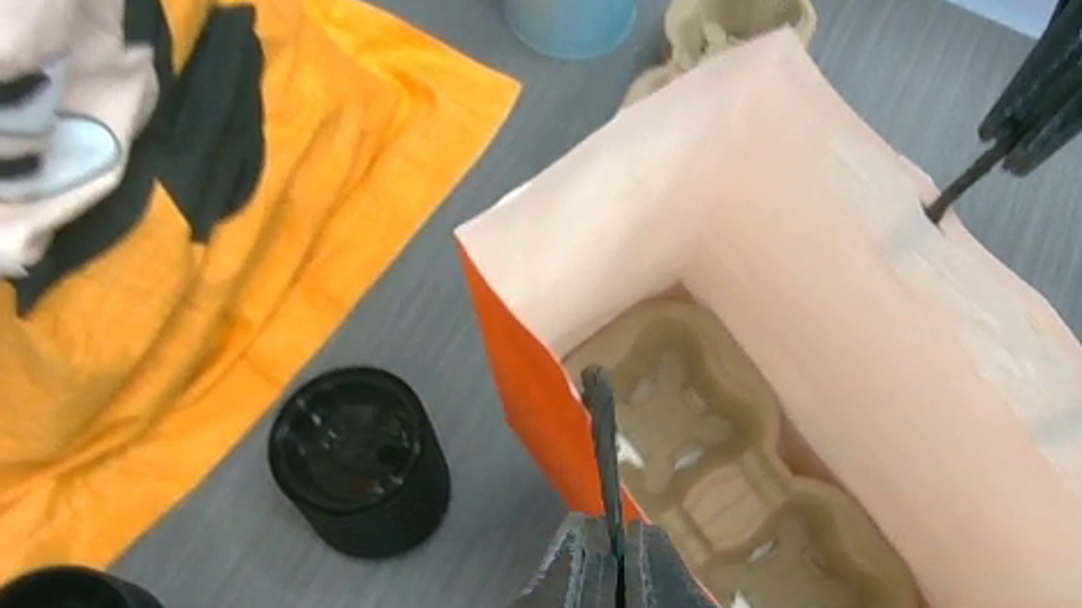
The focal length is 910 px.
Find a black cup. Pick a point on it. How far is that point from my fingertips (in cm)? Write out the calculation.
Where the fingertips would meet: at (615, 534), depth ≈ 14.9 cm
Black cup: at (359, 463), depth ≈ 51.5 cm
Ahead = object depth − fingertip depth = 51.5 − 14.9 = 36.6 cm
Right of the fingertips ≈ -15.3 cm
Down from the fingertips ≈ 0.5 cm
Total distance = √(ahead² + right² + down²) = √(36.6² + (-15.3)² + 0.5²) = 39.7 cm
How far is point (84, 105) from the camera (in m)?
0.42
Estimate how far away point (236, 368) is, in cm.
60.3
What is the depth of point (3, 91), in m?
0.36
